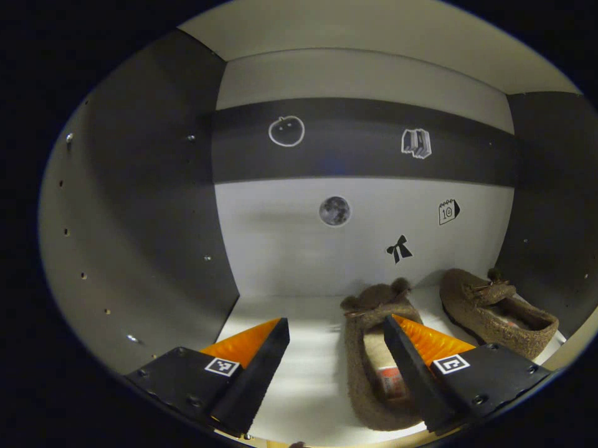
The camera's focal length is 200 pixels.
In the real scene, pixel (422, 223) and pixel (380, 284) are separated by 12.2 centimeters, point to point.
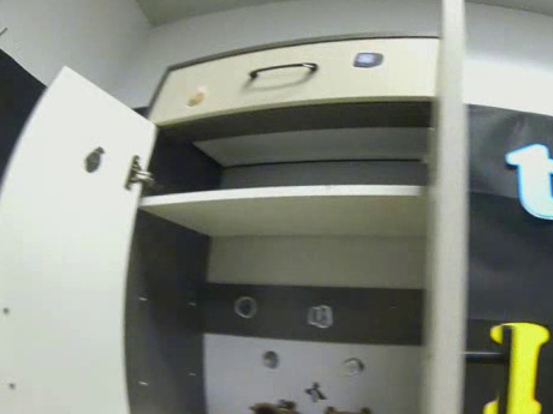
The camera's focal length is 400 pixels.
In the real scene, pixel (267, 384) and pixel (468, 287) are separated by 56.8 centimeters, point to point.
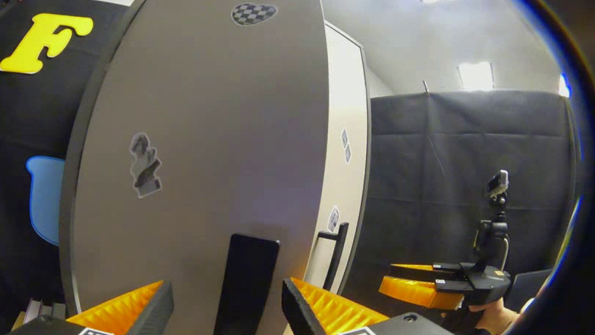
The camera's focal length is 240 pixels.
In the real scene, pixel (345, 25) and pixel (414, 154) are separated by 133.8 centimeters, point to point.
